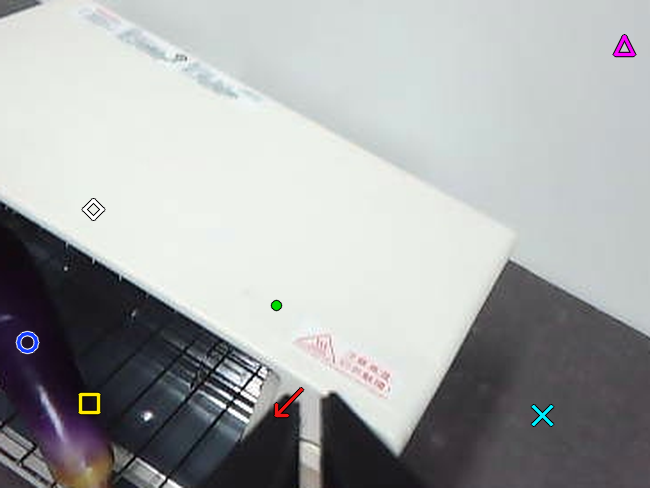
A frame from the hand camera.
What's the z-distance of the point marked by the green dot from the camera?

40 cm

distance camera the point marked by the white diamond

41 cm

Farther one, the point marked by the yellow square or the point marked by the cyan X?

the point marked by the cyan X

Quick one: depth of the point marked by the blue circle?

44 cm

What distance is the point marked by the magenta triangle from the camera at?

69 cm

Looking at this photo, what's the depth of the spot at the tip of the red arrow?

11 cm

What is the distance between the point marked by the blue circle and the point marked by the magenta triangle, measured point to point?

54 cm

